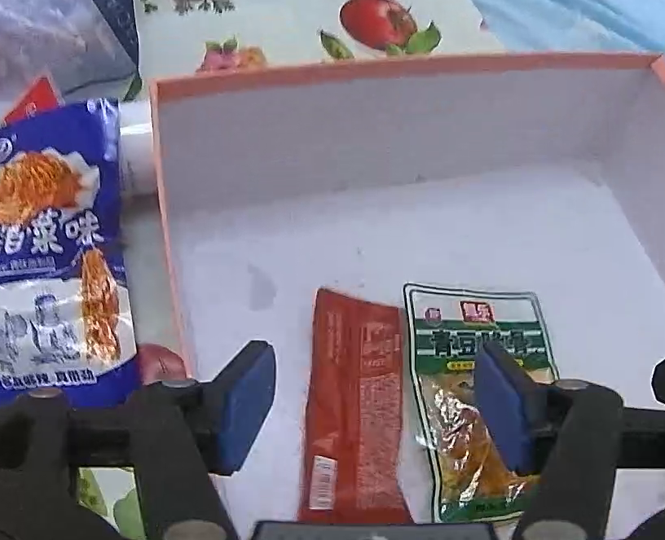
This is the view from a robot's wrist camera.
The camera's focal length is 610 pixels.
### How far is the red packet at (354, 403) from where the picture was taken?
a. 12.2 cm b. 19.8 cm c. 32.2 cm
c

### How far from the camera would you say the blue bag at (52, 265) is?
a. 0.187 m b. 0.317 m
b

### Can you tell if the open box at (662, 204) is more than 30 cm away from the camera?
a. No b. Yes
b

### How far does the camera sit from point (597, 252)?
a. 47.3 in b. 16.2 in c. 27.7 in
b

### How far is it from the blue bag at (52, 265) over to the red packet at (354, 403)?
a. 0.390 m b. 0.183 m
b

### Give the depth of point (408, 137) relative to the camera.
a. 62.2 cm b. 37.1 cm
b

